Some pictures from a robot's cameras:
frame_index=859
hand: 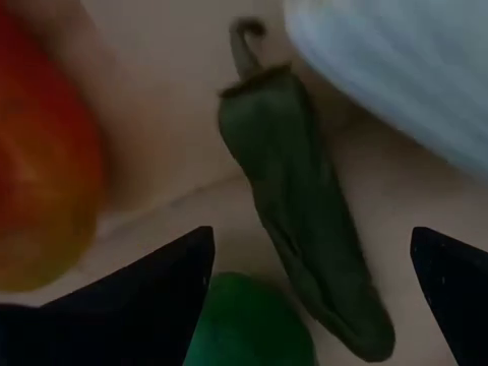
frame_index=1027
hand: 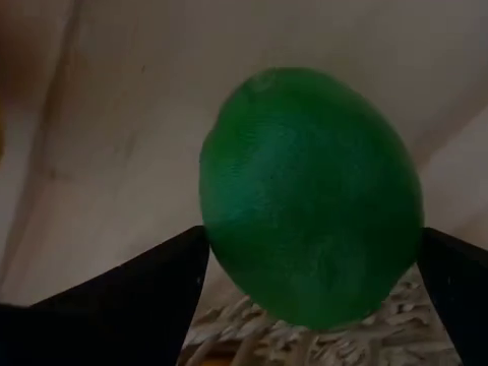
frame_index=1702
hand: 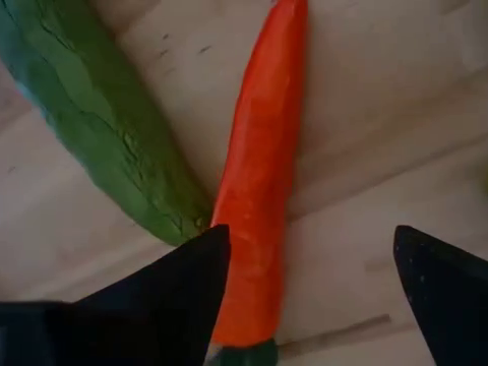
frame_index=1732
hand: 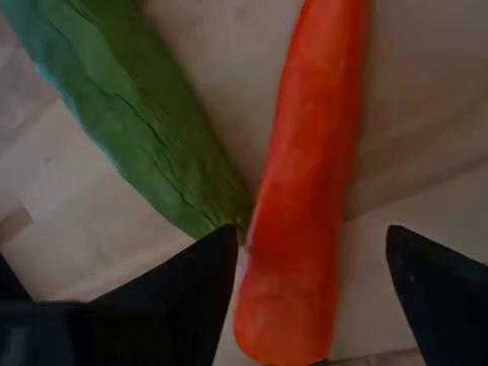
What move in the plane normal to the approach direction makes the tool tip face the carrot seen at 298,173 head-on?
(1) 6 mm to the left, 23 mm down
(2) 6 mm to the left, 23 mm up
(2)
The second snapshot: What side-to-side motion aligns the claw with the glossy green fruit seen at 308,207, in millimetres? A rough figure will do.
4 mm to the left
